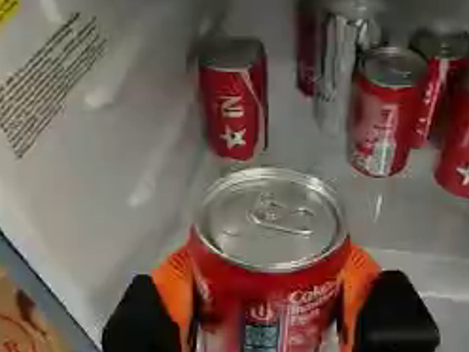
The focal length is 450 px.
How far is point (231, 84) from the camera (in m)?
0.369
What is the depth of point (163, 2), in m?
0.313
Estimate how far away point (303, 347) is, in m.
0.172
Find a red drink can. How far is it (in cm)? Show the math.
Position in the image: (273, 347)
Edge pixels: (196, 282), (331, 313)
Apparent span = sqrt((331 - 196)^2 + (313 - 282)^2) = 139 px
Actual span ≈ 5.0 cm
Depth = focal length * actual span / apparent span = 450 * 5.0 / 139 = 16.2 cm
